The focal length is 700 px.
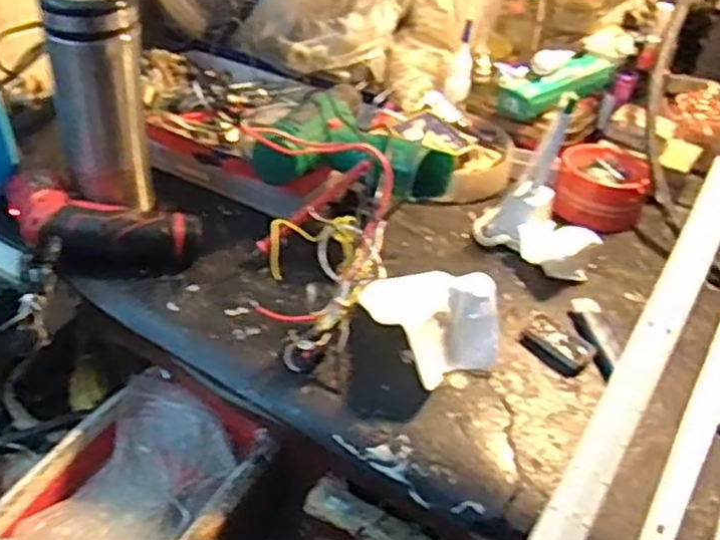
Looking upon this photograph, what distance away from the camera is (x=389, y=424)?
1.539ft

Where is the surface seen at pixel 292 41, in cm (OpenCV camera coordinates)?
(-7.3, -24.2, 71.8)

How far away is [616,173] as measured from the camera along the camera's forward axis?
0.70 m

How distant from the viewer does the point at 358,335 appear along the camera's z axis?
1.670 ft

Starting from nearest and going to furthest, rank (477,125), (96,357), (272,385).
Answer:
(272,385) → (96,357) → (477,125)

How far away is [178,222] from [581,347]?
1.054 ft

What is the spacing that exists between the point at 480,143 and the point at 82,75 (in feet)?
1.27

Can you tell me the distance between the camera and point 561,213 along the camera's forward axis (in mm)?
679

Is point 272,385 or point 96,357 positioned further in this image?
point 96,357

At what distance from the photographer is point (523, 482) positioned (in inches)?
17.65

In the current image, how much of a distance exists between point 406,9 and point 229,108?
222 millimetres

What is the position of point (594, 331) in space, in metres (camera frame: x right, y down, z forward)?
(0.175, 0.045, 0.550)

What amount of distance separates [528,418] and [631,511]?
79mm

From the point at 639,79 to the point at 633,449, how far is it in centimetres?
42.3

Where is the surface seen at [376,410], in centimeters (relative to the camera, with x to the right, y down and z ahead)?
(0.9, 9.2, 47.6)

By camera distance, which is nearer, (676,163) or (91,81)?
(91,81)

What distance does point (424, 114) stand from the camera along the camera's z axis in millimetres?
710

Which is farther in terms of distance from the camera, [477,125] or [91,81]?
[477,125]

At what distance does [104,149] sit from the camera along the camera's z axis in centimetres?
55.0

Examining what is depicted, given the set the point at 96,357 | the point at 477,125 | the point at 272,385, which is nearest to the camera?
the point at 272,385

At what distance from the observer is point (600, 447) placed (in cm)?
47.2

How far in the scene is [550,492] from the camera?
446 millimetres

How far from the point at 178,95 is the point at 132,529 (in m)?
0.43
